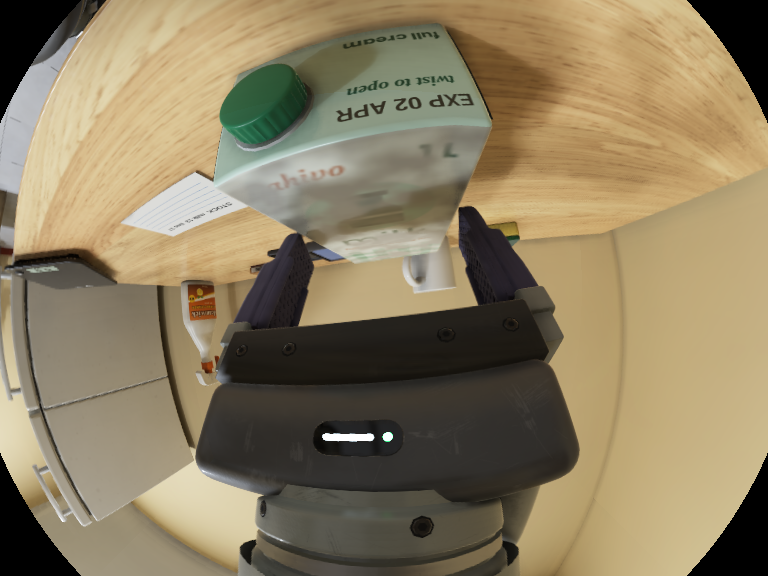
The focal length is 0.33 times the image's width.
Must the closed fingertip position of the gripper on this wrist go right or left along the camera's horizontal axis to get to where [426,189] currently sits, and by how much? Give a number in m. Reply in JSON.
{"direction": "right", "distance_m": 0.019}

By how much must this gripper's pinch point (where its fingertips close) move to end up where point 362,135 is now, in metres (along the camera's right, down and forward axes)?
(-0.004, -0.010, -0.091)

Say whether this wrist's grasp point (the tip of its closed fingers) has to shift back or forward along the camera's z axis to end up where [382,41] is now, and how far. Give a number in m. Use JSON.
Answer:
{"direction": "back", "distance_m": 0.091}

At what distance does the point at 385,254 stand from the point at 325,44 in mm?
186

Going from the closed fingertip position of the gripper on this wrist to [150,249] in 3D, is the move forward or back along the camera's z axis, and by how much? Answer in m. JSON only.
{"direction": "forward", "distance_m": 0.085}

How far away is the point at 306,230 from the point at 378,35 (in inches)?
4.02

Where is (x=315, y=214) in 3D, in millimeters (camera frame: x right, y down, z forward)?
(-32, -34, 110)

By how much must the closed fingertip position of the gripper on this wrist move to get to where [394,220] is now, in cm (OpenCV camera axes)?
(0.8, -0.6, -1.7)

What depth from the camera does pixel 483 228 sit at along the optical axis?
11.3 centimetres

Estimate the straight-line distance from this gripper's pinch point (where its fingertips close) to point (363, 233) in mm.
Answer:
11

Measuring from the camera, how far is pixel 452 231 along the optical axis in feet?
1.364

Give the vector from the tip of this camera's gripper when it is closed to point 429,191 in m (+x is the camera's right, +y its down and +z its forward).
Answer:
(0.021, -0.010, -0.050)

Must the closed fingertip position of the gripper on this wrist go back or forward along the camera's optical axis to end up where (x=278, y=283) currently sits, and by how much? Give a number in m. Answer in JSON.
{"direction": "back", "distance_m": 0.040}

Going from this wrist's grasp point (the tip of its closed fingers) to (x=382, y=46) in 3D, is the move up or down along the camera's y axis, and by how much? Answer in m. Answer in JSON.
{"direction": "up", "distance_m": 0.053}

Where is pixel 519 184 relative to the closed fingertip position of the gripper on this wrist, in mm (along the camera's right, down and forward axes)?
(146, -80, 75)

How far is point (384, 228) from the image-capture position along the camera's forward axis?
0.481 feet

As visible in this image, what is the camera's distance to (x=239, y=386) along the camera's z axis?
0.059 meters

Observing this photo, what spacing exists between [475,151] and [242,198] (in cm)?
8.2

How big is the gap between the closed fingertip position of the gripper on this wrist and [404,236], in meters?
0.028

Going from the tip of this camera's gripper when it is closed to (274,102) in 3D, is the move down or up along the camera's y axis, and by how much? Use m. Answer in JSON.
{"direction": "up", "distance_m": 0.018}
